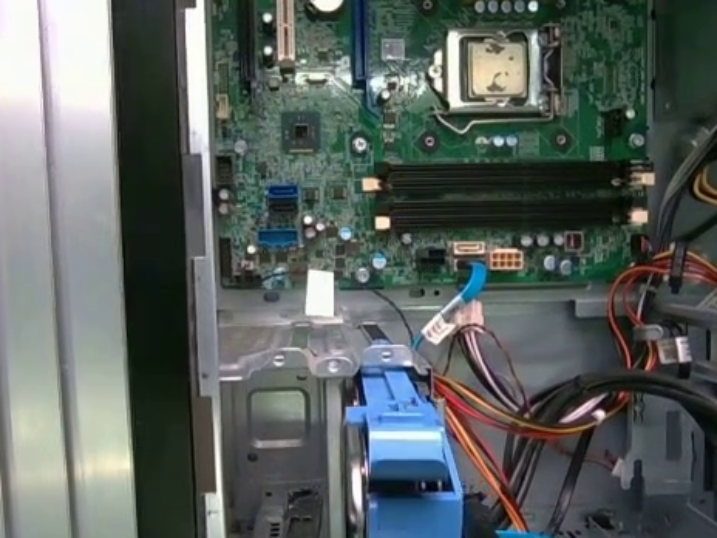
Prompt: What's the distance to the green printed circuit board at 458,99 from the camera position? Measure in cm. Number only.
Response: 34

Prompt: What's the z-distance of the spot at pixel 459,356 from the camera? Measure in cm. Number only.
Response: 35

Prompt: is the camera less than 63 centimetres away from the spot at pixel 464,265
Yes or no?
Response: Yes

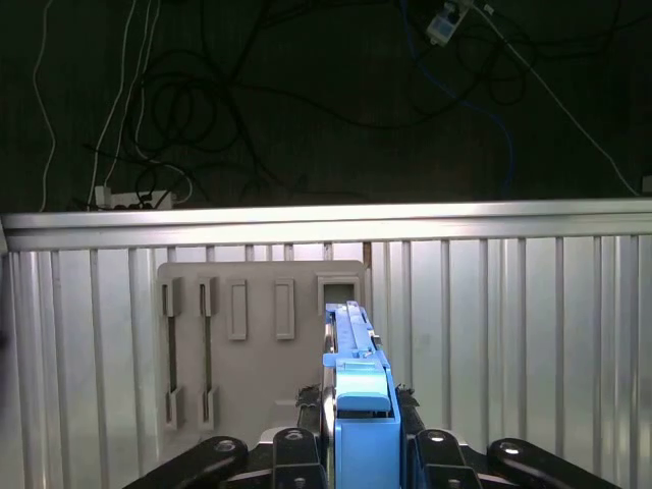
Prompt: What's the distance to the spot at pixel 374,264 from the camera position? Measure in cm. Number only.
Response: 41

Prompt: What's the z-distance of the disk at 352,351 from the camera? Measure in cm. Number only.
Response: 17

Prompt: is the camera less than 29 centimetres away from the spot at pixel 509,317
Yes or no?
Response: No

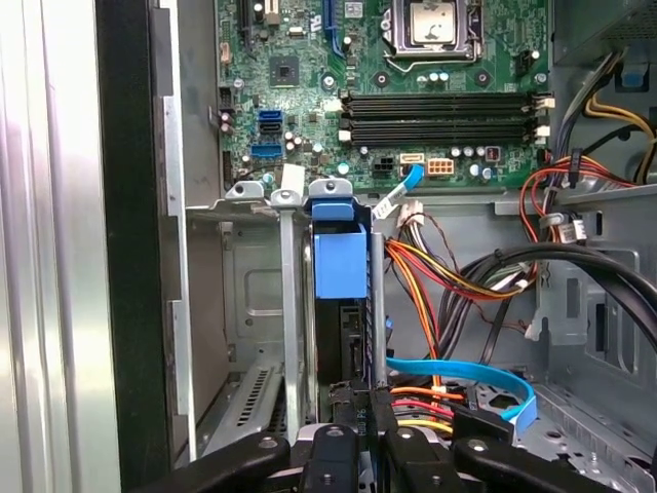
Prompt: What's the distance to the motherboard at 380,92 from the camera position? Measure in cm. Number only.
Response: 30

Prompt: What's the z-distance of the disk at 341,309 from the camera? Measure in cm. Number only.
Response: 17

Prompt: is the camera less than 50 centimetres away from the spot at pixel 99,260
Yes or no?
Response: Yes

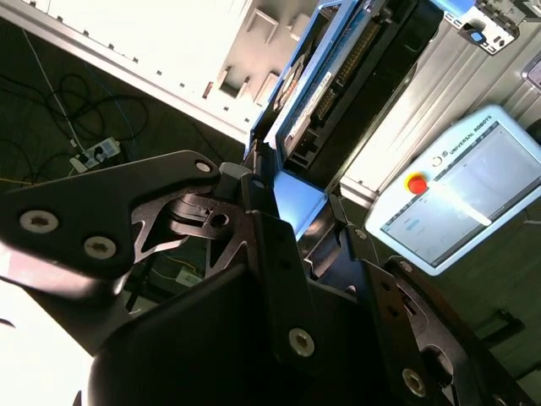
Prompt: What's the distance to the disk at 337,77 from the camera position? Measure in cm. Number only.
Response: 13

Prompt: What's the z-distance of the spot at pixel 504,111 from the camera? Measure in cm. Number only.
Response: 53

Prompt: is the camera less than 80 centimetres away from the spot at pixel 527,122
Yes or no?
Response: Yes

